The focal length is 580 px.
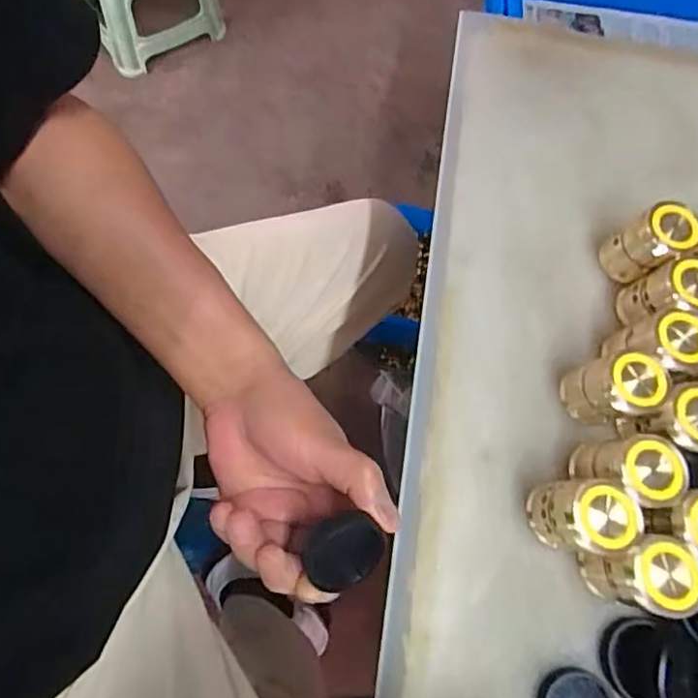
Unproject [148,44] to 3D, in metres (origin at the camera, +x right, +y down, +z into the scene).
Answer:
(-0.475, -0.720, 1.243)

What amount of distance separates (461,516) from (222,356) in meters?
0.186

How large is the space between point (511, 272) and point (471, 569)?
20.2cm

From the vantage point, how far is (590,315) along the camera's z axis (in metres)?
0.446

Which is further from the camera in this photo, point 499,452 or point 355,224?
point 355,224

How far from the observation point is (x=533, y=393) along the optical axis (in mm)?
424

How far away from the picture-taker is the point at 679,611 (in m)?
0.341

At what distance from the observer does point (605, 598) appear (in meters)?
0.401

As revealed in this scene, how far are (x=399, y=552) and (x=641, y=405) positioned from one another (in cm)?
17.2

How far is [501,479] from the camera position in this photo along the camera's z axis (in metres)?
0.412

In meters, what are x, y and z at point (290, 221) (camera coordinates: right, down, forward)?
(-0.068, -0.147, 0.638)

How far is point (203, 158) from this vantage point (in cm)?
133.2

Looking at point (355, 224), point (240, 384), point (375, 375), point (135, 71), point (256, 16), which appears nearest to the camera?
point (240, 384)

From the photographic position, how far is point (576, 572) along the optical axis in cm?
40.7

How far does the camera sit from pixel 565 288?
0.445 m

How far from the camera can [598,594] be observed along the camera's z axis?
402 mm

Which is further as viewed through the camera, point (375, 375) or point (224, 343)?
point (375, 375)

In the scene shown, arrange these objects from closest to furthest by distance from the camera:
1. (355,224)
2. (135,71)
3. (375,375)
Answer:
1. (355,224)
2. (375,375)
3. (135,71)

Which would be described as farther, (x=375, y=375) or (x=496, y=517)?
(x=375, y=375)

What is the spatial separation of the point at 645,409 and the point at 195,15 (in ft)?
4.420

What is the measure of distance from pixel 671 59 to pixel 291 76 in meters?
0.988

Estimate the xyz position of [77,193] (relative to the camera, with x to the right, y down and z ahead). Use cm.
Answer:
(-16.8, -9.7, 33.4)

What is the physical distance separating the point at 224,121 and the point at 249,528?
1.228 m
